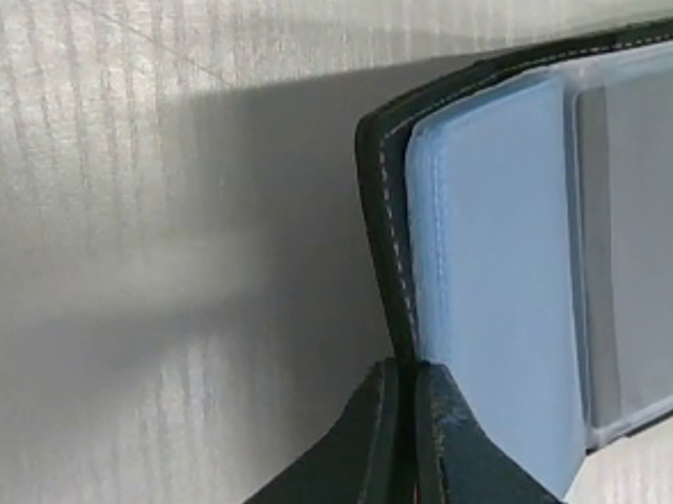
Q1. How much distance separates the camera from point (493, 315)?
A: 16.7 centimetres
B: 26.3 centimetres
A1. A

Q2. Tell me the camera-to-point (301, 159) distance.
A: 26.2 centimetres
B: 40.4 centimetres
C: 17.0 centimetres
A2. C

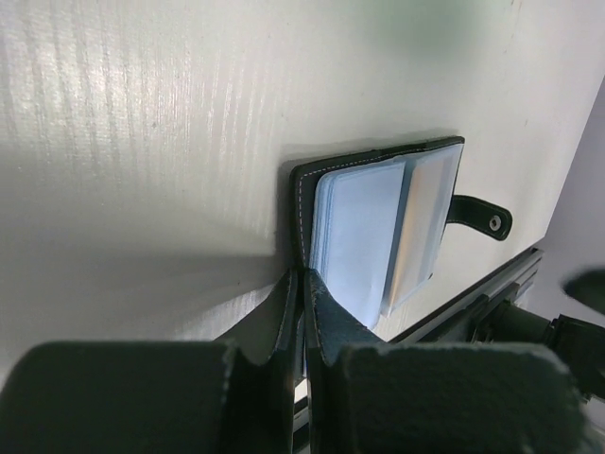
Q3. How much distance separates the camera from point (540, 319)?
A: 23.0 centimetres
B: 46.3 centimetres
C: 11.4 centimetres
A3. B

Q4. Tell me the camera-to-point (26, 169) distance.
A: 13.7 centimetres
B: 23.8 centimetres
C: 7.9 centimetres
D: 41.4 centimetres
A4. C

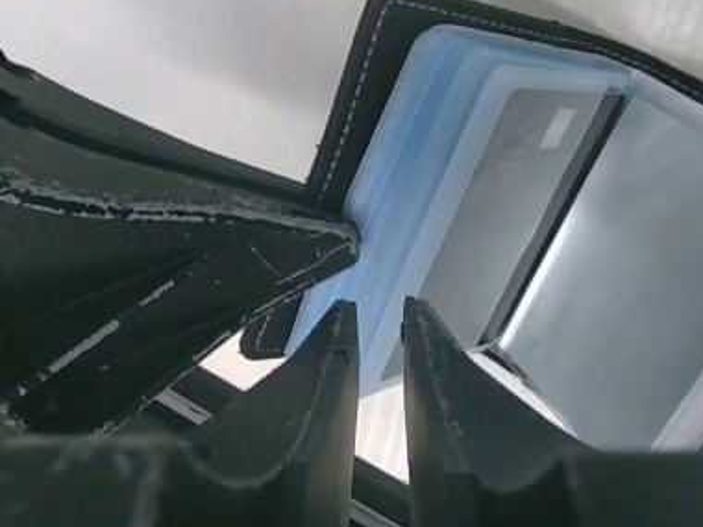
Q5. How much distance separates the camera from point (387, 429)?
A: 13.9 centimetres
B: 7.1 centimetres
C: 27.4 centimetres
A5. C

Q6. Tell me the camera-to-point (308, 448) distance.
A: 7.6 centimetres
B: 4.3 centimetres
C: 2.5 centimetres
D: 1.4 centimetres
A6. A

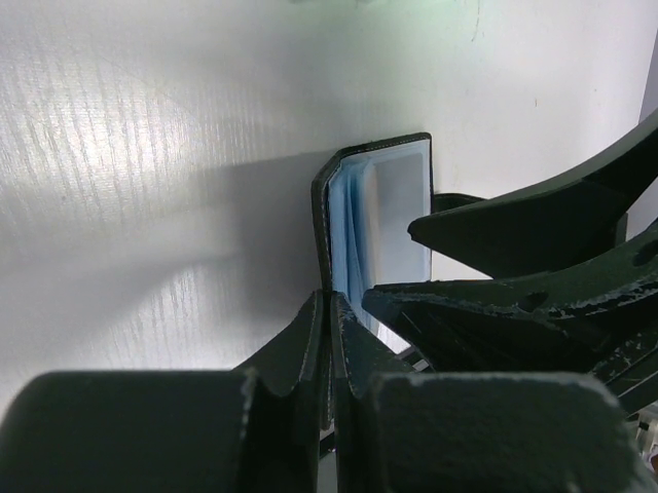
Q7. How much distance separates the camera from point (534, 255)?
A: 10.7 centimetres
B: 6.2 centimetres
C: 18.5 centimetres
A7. C

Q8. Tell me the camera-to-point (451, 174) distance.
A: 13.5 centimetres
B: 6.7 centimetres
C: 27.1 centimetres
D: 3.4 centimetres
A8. C

